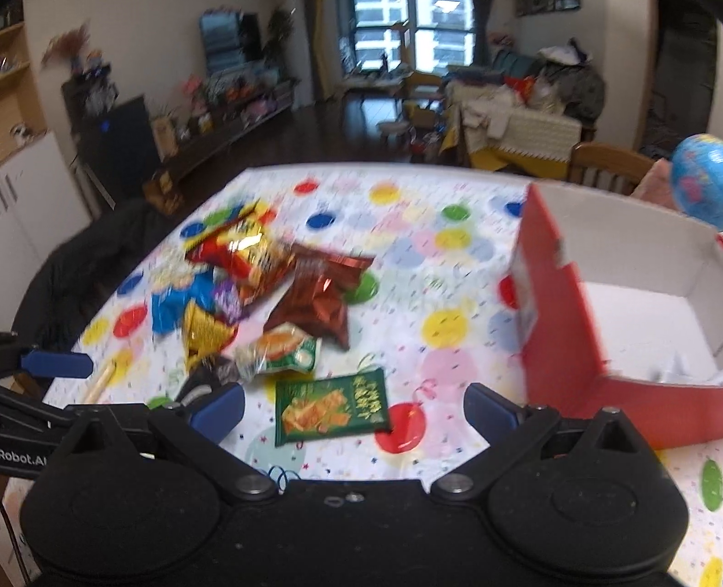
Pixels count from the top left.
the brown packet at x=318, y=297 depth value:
27.2cm.
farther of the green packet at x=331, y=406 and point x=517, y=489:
The green packet at x=331, y=406.
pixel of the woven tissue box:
Can't see any woven tissue box.
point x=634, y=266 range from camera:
29.3cm.
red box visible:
Yes.
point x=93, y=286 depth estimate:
46.1cm.
